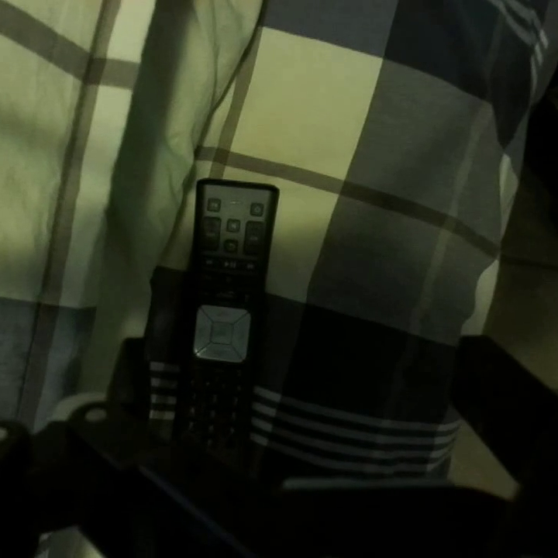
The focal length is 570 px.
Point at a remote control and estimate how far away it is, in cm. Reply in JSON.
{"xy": [226, 310], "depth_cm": 35.2}
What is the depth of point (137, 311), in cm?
31.2
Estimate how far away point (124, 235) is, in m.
0.29
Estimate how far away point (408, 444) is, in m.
0.38
